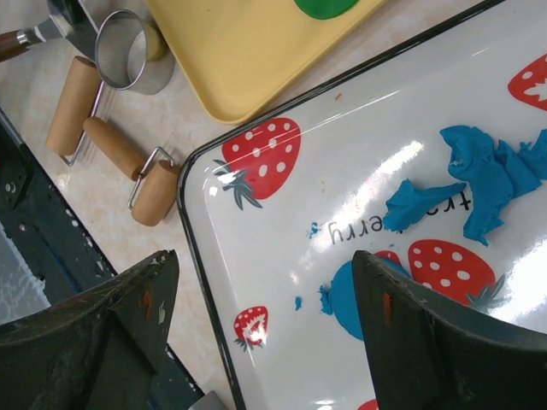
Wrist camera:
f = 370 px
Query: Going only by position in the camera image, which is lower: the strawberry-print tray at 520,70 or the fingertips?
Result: the fingertips
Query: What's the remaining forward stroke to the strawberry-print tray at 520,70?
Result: 4.6 inches
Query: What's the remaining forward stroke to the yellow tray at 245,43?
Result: 8.5 inches
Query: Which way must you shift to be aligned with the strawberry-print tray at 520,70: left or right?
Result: right
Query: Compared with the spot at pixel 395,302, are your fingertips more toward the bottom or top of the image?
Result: top
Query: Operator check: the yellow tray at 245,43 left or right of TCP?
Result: left
